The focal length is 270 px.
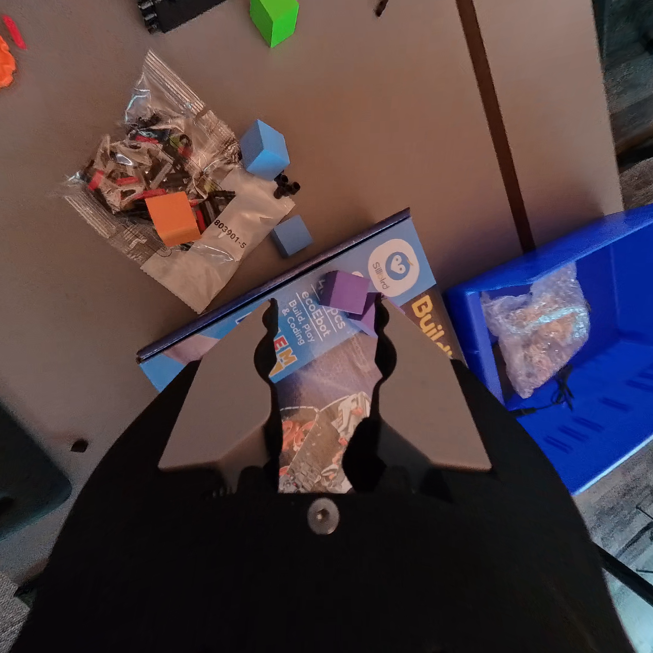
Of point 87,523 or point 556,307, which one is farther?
point 556,307

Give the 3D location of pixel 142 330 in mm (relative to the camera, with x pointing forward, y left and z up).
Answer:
(224, 151, -3)

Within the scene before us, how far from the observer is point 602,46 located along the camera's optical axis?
1044 millimetres

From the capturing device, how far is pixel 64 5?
0.602ft

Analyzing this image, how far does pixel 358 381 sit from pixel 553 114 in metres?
0.378

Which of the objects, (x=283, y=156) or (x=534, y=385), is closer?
(x=283, y=156)

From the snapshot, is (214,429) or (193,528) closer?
(193,528)

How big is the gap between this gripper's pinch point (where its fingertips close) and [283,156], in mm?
134

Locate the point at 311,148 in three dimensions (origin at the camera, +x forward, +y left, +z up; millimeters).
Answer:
(242, 14, 157)

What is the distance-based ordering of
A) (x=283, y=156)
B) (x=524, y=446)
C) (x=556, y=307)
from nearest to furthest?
1. (x=524, y=446)
2. (x=283, y=156)
3. (x=556, y=307)

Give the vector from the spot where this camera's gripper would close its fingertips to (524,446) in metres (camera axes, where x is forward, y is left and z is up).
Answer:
(-0.087, -0.047, -0.044)

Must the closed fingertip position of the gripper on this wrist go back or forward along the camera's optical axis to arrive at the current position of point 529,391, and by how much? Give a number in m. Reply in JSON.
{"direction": "forward", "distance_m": 0.142}

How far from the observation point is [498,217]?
309 millimetres

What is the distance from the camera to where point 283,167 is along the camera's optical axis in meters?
0.220

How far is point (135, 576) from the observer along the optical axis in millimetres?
42

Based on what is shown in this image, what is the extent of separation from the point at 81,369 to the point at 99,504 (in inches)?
8.62

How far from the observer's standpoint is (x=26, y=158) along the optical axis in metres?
0.189

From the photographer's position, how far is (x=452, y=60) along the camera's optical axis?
267 mm

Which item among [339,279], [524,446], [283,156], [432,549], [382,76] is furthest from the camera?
[382,76]

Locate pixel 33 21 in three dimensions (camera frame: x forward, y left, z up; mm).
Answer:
(180, 193, 201)

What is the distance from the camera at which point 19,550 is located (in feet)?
0.721

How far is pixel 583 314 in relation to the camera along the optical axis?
0.289 metres

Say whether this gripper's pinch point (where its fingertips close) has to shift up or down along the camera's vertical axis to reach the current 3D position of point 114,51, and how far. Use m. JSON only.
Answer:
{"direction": "up", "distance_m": 0.180}

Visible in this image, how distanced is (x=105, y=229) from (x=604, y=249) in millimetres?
554

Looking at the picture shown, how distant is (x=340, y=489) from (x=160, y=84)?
331 millimetres

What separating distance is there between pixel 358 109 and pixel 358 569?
0.314m

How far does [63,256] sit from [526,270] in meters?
0.366
